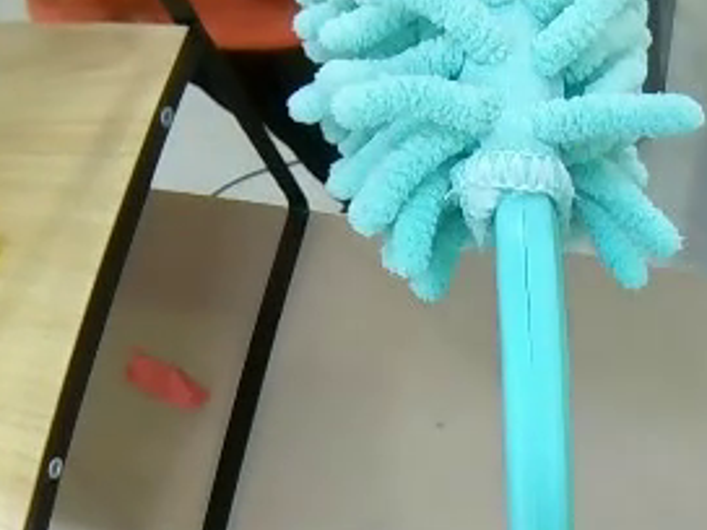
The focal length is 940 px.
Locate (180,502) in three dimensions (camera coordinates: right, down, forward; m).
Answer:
(-0.086, 0.113, 0.441)

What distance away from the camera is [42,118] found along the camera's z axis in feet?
1.11

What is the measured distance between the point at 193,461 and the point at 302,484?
58 mm

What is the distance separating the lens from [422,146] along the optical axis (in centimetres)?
14.2

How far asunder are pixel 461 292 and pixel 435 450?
0.255 ft

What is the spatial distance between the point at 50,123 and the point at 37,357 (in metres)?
0.09

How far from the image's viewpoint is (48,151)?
0.33m

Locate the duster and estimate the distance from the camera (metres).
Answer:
(487,3), 0.141 metres

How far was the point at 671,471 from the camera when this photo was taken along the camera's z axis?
15.56 inches

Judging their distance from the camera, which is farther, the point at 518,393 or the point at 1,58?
the point at 1,58

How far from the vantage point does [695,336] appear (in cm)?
41.5

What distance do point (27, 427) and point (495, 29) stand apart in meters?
0.22

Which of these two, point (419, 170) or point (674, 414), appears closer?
point (419, 170)

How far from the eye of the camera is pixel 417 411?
430 mm

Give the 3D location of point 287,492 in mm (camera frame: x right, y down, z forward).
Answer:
(-32, 106, 430)

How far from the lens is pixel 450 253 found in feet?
0.50

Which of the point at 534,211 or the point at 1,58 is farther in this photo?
the point at 1,58

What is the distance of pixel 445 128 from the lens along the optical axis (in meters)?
0.14
